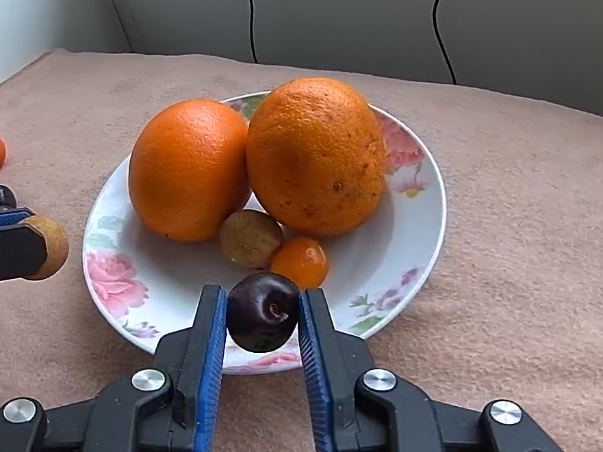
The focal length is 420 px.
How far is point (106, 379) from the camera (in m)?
0.175
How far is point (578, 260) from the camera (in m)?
0.168
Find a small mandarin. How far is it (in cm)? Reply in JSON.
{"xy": [300, 262], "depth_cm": 18.0}
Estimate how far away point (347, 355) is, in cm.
9.1
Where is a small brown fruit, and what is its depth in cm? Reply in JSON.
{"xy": [250, 238], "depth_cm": 19.1}
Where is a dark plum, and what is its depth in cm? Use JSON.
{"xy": [263, 312], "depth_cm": 11.9}
